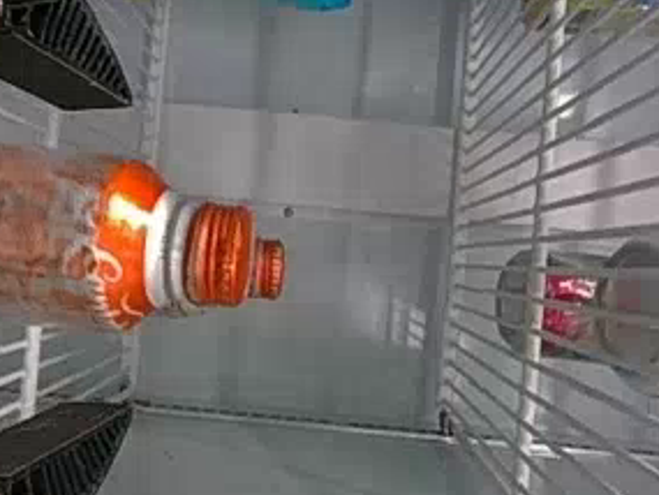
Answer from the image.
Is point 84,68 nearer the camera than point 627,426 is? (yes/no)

yes

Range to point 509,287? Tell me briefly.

Roughly 33.1 centimeters.

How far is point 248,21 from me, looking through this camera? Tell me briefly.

Roughly 47.8 centimeters from the viewpoint.

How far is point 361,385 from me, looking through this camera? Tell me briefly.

Looks like 46.8 centimeters.

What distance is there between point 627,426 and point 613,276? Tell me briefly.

Best guess: 35.8 centimeters.

